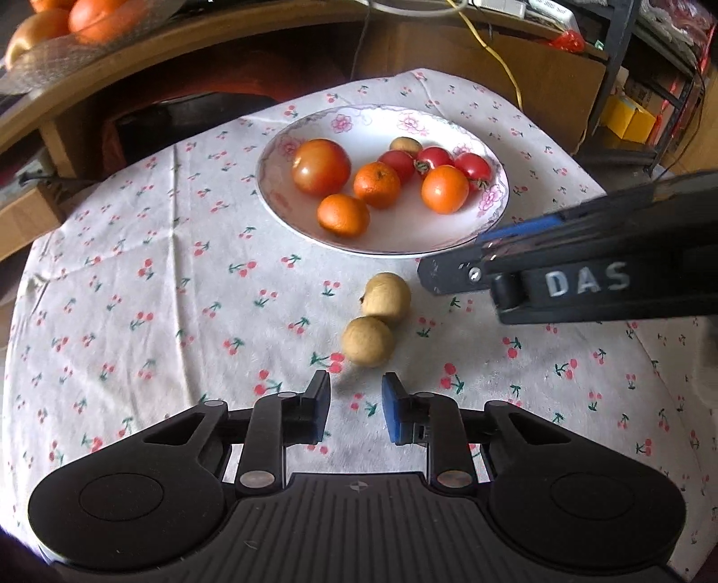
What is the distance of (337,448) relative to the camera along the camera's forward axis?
6.14 inches

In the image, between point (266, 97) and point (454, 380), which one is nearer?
point (454, 380)

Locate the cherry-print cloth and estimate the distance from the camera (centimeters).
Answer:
(135, 278), 20.6 centimeters

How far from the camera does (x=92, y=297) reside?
0.643 ft

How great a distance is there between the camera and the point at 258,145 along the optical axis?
11.47 inches

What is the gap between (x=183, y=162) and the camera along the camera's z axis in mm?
279

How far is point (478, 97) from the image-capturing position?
33.3 cm

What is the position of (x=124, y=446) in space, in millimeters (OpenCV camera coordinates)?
(-56, 35, 61)

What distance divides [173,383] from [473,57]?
472 millimetres

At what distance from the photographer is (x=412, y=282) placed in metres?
0.210

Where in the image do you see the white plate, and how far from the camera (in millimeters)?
(496, 204), 208 millimeters

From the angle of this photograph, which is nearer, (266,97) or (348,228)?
(348,228)

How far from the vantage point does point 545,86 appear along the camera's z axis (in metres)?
0.392

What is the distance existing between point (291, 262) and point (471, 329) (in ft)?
0.399

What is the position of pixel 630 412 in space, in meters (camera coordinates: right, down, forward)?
(0.181, 0.073, 0.159)

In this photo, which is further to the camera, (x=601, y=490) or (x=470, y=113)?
(x=470, y=113)

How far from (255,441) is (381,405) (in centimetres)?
10.3

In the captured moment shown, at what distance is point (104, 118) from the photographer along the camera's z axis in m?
0.270

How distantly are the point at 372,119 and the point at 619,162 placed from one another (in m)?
0.880
